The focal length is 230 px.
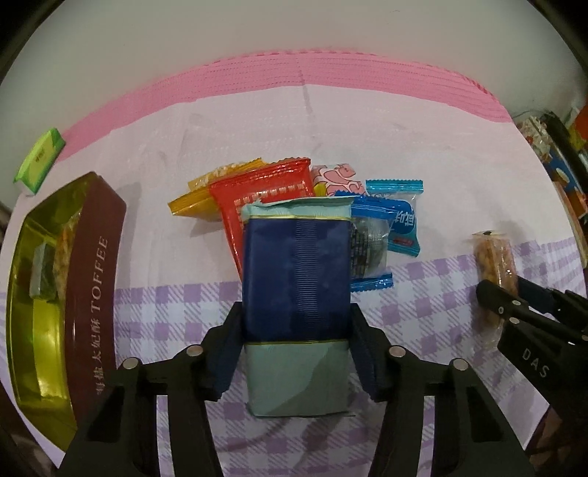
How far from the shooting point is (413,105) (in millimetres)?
236

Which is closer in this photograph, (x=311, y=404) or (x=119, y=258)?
(x=311, y=404)

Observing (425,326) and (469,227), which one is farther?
(469,227)

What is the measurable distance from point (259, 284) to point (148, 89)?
1.448 ft

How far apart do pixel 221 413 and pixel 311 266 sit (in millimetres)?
111

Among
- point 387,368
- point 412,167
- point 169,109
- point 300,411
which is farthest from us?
point 169,109

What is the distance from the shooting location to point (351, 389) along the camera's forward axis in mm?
116

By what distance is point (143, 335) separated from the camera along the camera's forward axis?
128mm

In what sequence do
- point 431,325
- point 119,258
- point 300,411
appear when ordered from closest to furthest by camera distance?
point 300,411 → point 431,325 → point 119,258

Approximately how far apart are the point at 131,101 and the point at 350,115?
1.267 ft

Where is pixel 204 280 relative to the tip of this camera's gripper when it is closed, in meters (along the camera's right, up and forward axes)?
(-0.062, 0.013, 0.014)

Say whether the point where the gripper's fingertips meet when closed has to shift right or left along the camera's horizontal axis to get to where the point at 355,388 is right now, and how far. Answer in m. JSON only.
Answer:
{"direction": "right", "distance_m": 0.037}

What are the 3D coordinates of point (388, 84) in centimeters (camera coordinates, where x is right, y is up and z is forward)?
(14.4, 25.2, 25.7)

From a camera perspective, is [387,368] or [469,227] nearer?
[387,368]

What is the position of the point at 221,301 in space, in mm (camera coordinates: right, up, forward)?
(-48, -34, 140)

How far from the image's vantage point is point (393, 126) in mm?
210

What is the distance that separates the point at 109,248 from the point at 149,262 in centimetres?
4.5

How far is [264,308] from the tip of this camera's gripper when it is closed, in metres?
0.04

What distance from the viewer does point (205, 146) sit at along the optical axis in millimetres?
197

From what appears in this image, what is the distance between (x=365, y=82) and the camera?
0.833 feet

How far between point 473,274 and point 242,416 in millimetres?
201

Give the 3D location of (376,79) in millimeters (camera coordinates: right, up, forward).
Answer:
(127, 263, 261)

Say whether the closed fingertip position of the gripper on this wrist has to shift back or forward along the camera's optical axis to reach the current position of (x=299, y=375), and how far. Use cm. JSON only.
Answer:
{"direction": "back", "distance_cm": 3.7}

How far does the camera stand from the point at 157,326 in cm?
13.1

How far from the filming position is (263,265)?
10.1cm

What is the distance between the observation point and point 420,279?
0.14 meters

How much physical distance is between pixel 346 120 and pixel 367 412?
0.854 ft
